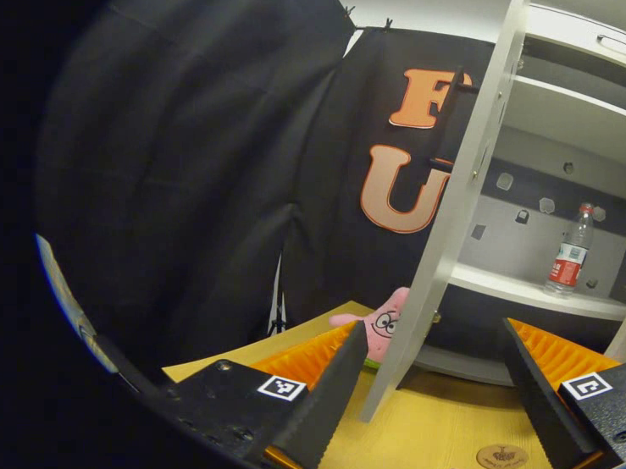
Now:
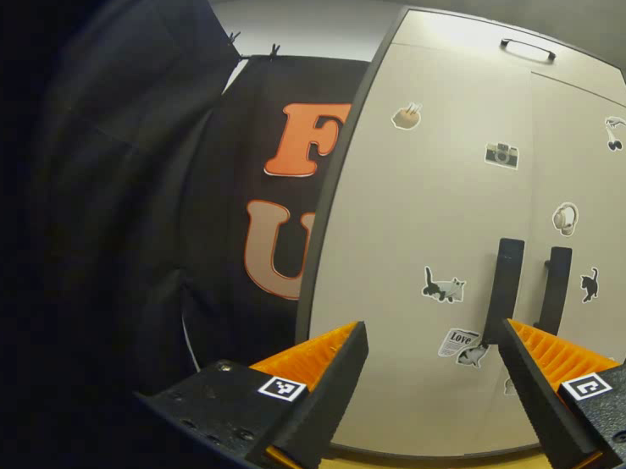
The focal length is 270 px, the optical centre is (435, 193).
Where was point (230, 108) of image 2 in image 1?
[352, 69]
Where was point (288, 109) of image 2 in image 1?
[409, 73]
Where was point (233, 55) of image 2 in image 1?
[349, 25]
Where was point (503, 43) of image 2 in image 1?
[598, 38]
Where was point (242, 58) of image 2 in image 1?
[357, 29]
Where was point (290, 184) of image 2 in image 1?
[412, 134]
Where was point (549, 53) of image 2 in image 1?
out of view
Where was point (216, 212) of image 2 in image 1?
[336, 154]
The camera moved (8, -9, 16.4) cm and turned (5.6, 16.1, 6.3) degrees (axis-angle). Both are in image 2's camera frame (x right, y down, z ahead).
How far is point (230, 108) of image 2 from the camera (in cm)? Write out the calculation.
Match in image 1: (352, 69)
Lens distortion: too large to triangulate
Depth: about 75.8 cm
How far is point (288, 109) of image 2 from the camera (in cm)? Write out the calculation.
Match in image 1: (409, 73)
Lens distortion: too large to triangulate
Depth: about 82.6 cm
